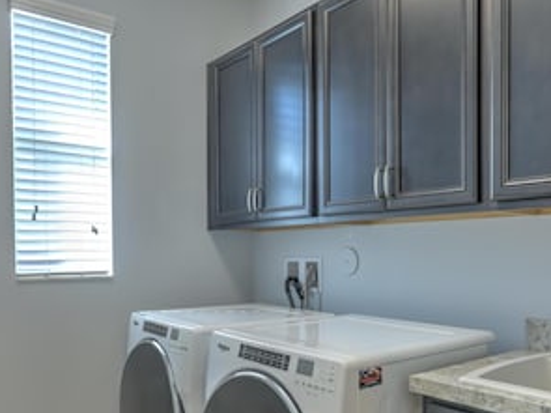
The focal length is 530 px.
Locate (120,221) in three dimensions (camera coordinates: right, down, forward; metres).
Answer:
(-0.74, 0.08, 2.55)

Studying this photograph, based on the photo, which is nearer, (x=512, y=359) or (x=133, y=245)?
(x=512, y=359)

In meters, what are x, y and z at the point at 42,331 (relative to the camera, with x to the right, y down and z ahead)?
(-1.03, 0.56, 2.30)

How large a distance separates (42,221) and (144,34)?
1042 millimetres

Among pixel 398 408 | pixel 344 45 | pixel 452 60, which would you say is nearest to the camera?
pixel 398 408

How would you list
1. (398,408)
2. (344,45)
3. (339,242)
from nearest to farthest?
1. (398,408)
2. (344,45)
3. (339,242)

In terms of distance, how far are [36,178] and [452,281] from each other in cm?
182

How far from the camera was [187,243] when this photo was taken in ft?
9.05

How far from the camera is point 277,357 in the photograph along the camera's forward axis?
144cm

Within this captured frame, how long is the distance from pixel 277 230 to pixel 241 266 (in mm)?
312

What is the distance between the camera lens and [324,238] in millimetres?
2560

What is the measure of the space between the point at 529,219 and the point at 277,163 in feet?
3.43

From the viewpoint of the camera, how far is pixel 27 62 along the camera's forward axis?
2.38 m

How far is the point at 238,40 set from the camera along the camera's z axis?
10.0ft

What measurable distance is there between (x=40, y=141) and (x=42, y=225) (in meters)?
0.37

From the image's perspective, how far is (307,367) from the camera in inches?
53.1

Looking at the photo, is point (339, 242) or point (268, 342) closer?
point (268, 342)

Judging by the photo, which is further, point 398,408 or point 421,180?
point 421,180

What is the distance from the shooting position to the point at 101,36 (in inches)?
102

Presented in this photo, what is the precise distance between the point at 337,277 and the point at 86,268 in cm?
117

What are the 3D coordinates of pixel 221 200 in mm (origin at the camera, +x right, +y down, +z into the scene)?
(-274, -17, 2719)

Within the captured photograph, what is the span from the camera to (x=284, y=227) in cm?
245

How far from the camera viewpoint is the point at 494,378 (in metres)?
1.37
